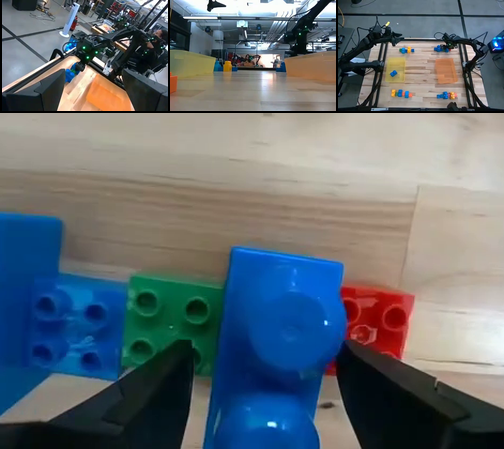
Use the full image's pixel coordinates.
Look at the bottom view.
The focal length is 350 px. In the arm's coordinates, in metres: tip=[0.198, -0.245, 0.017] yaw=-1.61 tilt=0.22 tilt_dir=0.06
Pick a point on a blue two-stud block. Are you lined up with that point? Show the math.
Blue two-stud block: pixel (278, 352)
Going straight down, the gripper lands at: (269, 353)
Offset right in the picture ≈ 0.000 m
Offset up in the picture ≈ 0.008 m
Picture right, in the arm's axes = (cos(yaw), sin(yaw)) = (cos(-1.61), sin(-1.61)) = (-0.039, -0.999)
Picture up, in the arm's axes = (-sin(yaw), cos(yaw)) = (0.999, -0.039)
Move = offset right × picture right + offset up × picture up = 0.000 × (-0.039, -0.999) + 0.008 × (0.999, -0.039) = (0.008, 0.000) m
New position = tip + move = (0.198, -0.245) + (0.008, 0.000) = (0.206, -0.245) m
Distance to move = √(0.008² + 0.000²) = 0.008 m
Lined up (within 0.02 m)? 0.008 < 0.02, so yes
